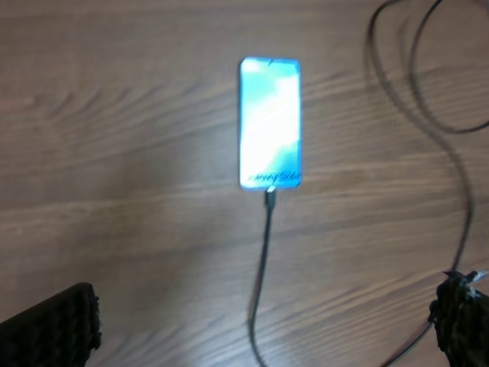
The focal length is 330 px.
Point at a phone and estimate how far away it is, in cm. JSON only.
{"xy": [271, 85], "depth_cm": 40.6}
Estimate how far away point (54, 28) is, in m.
0.366
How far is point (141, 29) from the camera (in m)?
0.384
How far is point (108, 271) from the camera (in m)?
0.379
